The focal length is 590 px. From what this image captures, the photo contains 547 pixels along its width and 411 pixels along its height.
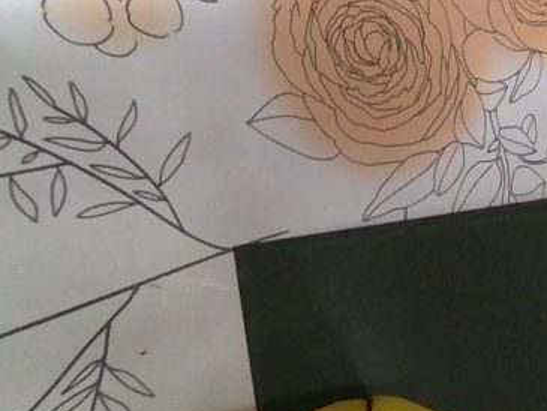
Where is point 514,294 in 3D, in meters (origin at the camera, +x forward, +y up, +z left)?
(0.105, -0.017, -0.046)

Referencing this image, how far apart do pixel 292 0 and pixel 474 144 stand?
0.139 ft

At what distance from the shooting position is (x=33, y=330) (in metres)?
0.081

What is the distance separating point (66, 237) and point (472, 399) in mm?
72

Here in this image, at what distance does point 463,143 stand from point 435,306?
31mm

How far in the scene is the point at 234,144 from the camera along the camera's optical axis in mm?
93

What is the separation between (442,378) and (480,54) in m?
0.062

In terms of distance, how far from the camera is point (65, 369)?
82 millimetres

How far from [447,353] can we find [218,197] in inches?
1.90

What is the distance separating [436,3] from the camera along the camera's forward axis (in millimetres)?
108

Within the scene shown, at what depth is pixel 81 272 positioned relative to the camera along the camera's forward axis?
0.275 ft

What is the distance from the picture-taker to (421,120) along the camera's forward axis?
10.4 centimetres

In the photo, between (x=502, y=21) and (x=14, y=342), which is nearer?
(x=14, y=342)

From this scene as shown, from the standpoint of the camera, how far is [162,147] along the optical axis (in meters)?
0.089

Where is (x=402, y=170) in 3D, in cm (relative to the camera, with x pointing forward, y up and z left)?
(10.2, 0.6, -2.3)

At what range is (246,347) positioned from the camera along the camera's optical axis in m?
0.090

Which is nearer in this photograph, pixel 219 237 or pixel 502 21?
pixel 219 237

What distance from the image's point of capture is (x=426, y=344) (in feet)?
0.323

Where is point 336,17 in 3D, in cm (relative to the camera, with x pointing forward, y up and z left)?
(10.1, 3.2, -1.1)

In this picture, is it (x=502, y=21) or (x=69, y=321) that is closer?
(x=69, y=321)

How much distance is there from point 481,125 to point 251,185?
0.157 feet
